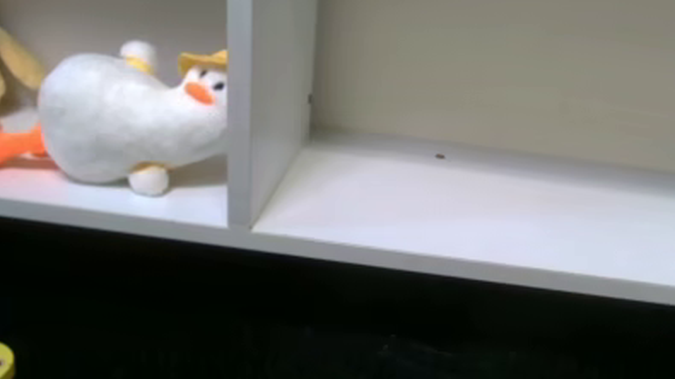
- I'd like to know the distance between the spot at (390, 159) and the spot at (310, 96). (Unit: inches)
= 3.4
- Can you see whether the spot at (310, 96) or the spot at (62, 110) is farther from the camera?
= spot at (310, 96)
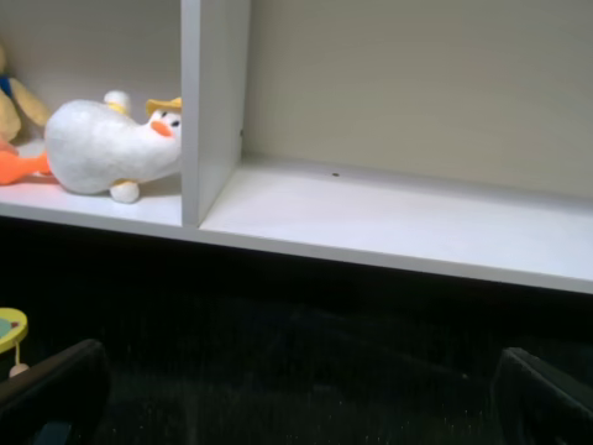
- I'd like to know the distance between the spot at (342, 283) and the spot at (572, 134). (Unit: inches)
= 12.4
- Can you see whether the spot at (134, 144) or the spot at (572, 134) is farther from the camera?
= spot at (572, 134)
